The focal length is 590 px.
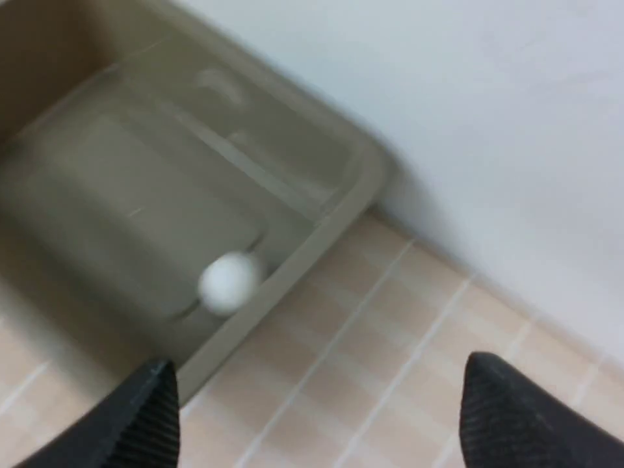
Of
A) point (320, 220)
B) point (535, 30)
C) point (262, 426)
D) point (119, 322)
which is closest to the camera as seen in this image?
point (535, 30)

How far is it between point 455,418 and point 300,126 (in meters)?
0.215

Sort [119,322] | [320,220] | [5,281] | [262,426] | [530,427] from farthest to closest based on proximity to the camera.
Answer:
[320,220] → [119,322] → [262,426] → [5,281] → [530,427]

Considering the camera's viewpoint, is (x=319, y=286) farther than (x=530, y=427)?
Yes

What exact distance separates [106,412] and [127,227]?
35.4 cm

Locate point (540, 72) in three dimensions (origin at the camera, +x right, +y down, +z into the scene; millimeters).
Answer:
(100, -71, 264)

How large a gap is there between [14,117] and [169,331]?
0.213 meters

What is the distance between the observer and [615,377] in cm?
38.0

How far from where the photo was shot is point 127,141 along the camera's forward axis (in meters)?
0.459

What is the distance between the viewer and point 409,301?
0.403 metres

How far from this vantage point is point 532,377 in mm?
380

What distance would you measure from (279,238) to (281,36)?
13.7cm

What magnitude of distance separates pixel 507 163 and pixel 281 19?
6.49 inches

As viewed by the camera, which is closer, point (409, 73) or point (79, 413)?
point (409, 73)

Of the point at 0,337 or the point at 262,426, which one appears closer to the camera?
the point at 262,426

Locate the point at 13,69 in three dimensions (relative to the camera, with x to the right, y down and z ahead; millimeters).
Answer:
(-220, -121, 435)

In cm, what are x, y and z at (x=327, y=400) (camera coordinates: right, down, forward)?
(1.0, 10.7, 37.6)

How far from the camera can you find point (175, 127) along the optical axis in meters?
0.465

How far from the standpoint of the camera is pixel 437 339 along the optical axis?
1.286ft

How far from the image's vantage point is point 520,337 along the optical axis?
39.2cm

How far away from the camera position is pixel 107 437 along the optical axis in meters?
0.083

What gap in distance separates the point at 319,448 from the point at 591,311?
19.5 centimetres

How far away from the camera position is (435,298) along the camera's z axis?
1.327ft
